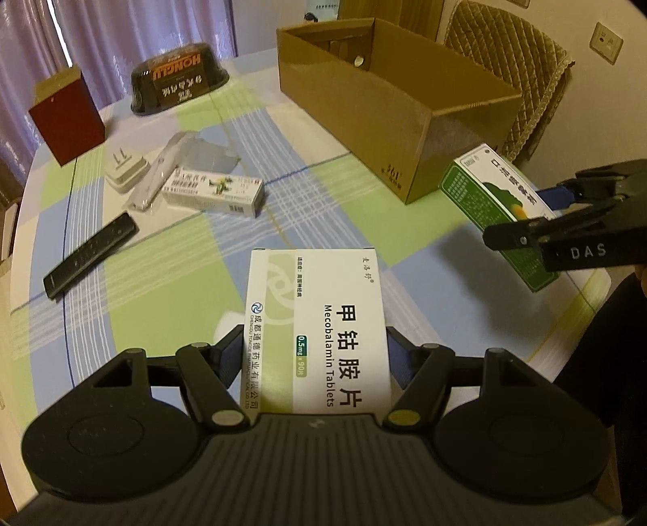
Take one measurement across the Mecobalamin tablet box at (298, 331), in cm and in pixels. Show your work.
True span ≈ 6.7 cm
Endpoints: (243, 331), (386, 333)
Span in the image = √((386 − 243)² + (333 − 331)²) = 143 px
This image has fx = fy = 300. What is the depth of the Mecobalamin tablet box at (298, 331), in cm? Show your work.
Distance from the camera = focal length × true span ÷ span in the image = 300 × 6.7 ÷ 143 = 14.1 cm
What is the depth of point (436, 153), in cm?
29.2
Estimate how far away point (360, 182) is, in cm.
36.6
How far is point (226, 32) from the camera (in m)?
1.110
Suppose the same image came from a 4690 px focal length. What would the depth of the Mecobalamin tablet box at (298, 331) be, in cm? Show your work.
Distance from the camera = focal length × true span ÷ span in the image = 4690 × 6.7 ÷ 143 = 219.7 cm
